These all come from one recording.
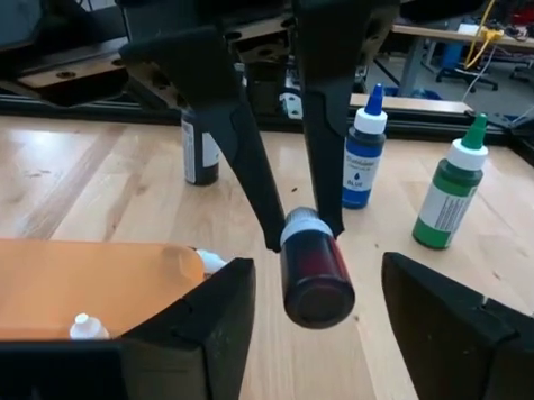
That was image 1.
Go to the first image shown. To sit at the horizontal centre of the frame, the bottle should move left.
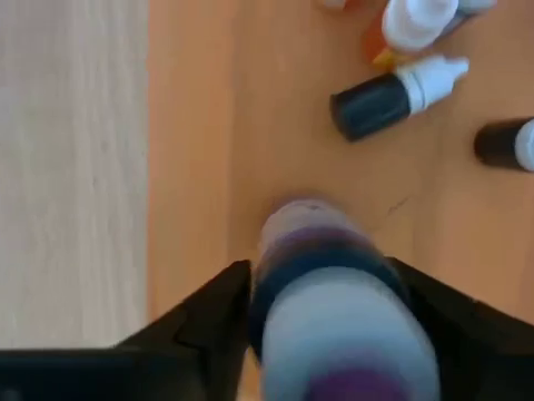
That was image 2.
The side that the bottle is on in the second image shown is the right.
